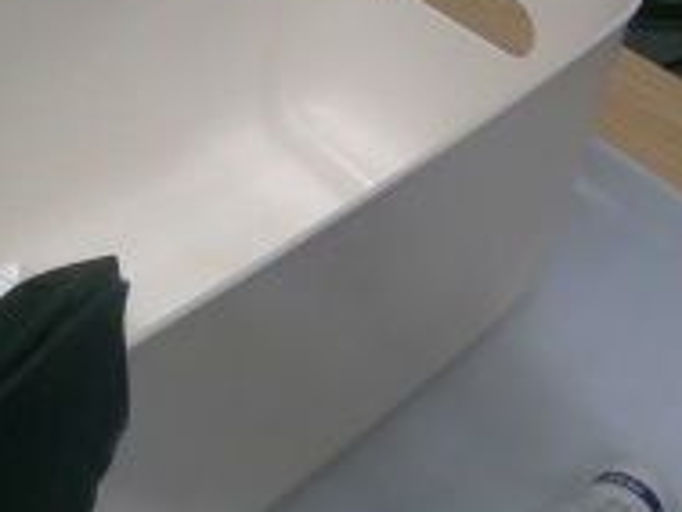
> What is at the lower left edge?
dark green fabric
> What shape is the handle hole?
It is an elongated slot with rounded ends.
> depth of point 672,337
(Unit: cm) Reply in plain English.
By my estimate, point 672,337 is 32.2 centimeters from the camera.
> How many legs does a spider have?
eight
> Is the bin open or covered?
open at the top
